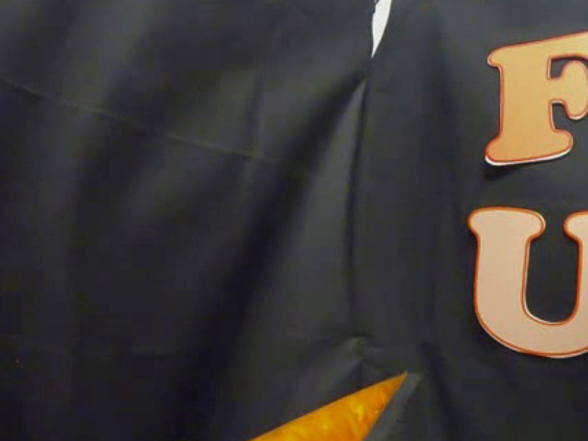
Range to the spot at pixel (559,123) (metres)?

Around 0.782 metres

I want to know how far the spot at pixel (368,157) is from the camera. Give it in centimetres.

Around 104.9 centimetres

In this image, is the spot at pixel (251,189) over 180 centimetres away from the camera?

No

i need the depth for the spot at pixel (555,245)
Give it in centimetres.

Around 76.6 centimetres

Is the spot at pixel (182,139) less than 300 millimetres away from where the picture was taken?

No

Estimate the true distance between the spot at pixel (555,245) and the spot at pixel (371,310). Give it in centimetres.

Around 44.6 centimetres

